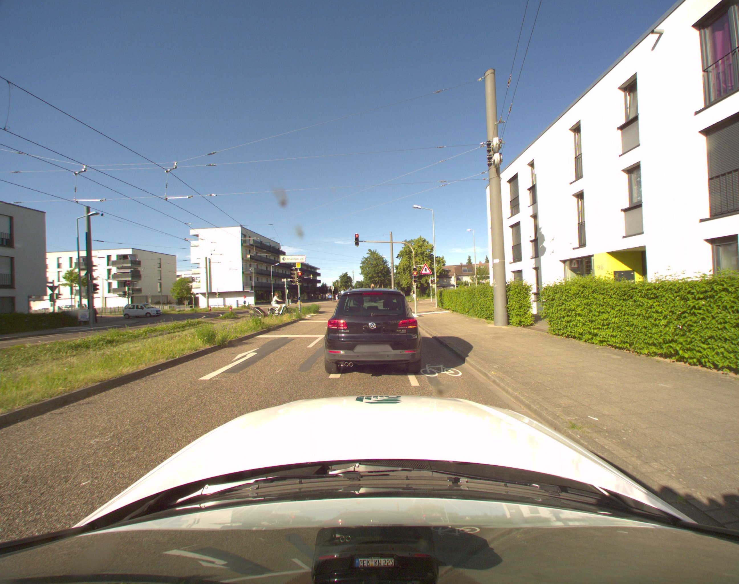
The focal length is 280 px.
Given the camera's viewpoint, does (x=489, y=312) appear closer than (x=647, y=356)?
No

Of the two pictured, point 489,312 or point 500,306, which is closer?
point 500,306

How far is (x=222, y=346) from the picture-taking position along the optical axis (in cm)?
805

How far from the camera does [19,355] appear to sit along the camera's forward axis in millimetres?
7890

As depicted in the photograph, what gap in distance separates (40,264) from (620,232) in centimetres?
3689

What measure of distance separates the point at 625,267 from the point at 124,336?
765 inches

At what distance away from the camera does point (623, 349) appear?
6169 mm

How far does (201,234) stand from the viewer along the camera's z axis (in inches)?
2254

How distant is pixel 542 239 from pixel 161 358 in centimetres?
1614

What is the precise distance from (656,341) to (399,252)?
151 feet

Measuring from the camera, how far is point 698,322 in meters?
4.50

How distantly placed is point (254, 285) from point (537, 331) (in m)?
62.1

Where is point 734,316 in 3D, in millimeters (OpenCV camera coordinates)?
(5268, 371, 4053)

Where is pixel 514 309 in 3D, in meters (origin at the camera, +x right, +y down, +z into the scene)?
(5.35, 0.74, 10.61)

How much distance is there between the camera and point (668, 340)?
16.9 ft

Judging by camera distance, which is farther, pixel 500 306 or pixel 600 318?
pixel 500 306

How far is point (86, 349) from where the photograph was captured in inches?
358

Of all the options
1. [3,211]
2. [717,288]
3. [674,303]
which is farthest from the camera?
[3,211]

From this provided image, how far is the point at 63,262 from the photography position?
59.8 m

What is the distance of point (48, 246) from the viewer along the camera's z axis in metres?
22.3

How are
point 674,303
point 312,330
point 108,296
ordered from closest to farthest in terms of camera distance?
point 674,303 → point 312,330 → point 108,296

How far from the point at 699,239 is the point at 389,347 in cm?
912

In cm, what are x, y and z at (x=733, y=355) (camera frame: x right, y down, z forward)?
(534, 96, 411)
